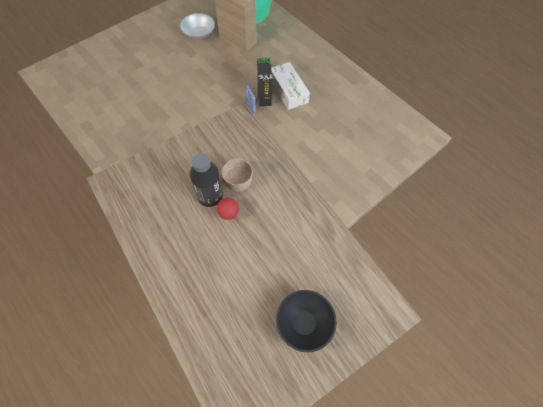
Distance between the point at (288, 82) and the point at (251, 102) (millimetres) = 103 millimetres
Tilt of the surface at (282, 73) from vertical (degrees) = 90°
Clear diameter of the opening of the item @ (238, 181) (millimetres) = 58 millimetres
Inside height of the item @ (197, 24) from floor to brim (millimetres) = 22 millimetres
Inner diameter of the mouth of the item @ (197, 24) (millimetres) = 83 millimetres
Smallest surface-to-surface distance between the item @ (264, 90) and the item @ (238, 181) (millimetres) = 169 millimetres
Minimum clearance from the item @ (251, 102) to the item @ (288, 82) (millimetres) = 73 millimetres
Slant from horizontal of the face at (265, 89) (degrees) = 90°
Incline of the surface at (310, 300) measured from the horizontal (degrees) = 47°
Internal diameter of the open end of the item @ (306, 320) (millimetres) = 92 millimetres
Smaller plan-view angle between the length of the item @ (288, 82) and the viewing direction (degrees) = 27°
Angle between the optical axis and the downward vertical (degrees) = 27°
